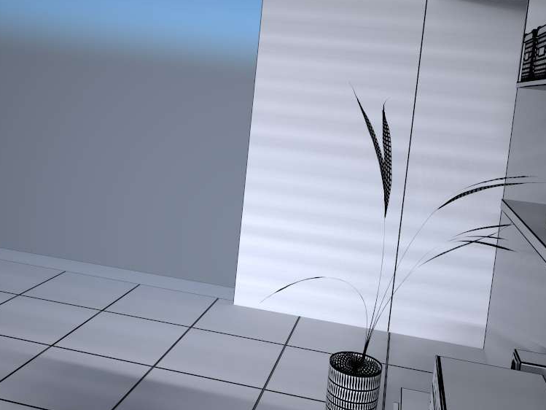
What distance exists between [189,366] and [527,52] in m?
2.38

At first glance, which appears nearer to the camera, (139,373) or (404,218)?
(139,373)

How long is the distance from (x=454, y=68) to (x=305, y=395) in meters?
2.16

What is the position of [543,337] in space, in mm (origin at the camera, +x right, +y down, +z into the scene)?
(1112, 538, 2745)

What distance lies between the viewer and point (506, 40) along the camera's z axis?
12.9 ft

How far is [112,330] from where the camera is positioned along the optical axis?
3.91m

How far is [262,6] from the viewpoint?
4197 mm

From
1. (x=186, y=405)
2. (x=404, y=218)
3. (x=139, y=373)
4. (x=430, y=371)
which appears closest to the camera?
(x=186, y=405)

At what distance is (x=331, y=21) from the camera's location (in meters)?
4.12

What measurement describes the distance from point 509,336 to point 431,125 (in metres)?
1.37

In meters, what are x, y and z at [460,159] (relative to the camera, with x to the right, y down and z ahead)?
(1.19, -0.29, 4.11)

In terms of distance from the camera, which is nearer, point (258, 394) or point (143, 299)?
point (258, 394)

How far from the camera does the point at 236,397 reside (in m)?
3.29

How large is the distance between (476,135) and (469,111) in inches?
6.1

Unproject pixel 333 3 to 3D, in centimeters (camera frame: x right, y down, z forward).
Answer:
(40, -132, 410)

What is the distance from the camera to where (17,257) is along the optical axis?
510 centimetres

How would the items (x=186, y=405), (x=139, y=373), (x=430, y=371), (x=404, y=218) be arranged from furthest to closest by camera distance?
(x=404, y=218)
(x=430, y=371)
(x=139, y=373)
(x=186, y=405)

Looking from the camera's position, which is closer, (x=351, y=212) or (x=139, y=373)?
(x=139, y=373)

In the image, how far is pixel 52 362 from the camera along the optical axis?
11.3ft

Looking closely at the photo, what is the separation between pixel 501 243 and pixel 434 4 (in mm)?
1540

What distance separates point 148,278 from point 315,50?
2140 millimetres

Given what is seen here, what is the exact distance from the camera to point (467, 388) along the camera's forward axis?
6.41ft

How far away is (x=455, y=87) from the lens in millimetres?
4037
